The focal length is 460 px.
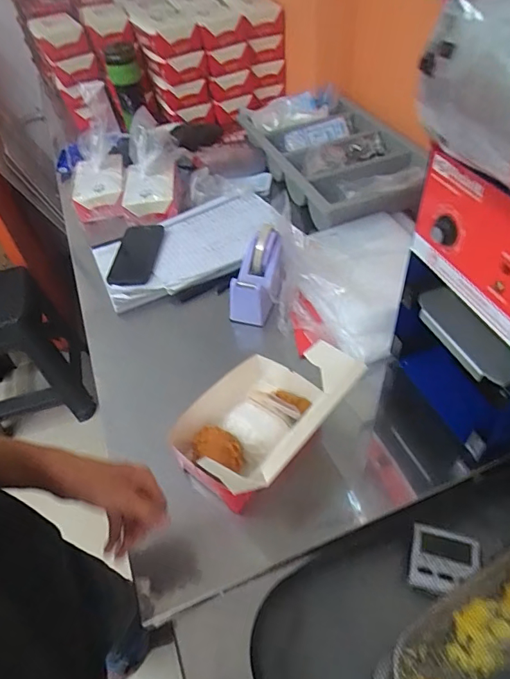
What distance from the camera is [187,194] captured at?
1059 mm

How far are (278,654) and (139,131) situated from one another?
1006mm

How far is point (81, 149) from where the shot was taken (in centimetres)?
114.9

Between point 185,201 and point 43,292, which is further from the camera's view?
point 43,292

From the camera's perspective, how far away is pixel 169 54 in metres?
1.283

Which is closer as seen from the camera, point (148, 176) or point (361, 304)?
point (361, 304)

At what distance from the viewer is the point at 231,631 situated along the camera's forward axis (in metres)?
0.480

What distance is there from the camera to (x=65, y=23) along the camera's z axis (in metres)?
1.404

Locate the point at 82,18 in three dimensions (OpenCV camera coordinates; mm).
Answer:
(-547, -1019, 1442)

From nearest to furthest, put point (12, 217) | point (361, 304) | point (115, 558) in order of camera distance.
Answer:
point (115, 558), point (361, 304), point (12, 217)

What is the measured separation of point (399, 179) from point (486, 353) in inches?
16.70

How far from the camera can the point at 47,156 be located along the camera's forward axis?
214.3 centimetres

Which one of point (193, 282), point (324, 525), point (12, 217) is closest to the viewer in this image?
point (324, 525)

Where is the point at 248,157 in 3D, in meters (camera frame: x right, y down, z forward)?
(-0.017, -0.466, 1.165)

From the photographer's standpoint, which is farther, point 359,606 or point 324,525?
point 324,525

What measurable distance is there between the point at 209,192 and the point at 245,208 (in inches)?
4.26

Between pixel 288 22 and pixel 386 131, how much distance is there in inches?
26.31

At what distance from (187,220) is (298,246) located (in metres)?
0.328

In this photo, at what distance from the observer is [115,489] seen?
43.4 cm

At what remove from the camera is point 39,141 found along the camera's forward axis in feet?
6.971

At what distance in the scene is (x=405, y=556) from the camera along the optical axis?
1.652 feet

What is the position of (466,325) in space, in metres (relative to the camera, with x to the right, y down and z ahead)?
(0.259, -0.018, 0.558)

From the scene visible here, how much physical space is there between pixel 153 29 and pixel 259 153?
567mm
